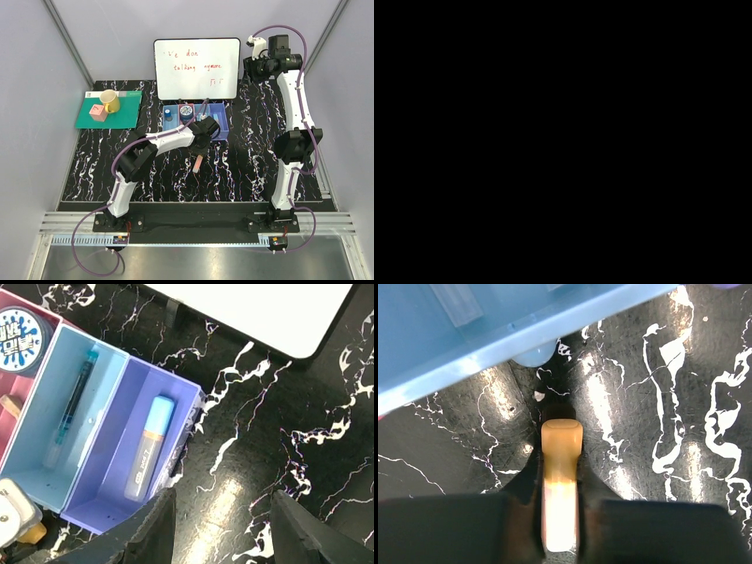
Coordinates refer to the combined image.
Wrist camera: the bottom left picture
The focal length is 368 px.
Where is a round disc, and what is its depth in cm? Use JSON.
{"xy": [16, 338], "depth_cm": 34.8}
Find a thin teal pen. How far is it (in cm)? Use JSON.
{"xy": [72, 408], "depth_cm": 41.3}
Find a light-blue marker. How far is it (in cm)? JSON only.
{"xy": [148, 445], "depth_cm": 39.5}
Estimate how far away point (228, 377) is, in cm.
40.5
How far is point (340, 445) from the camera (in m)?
0.396
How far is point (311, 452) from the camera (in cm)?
39.9
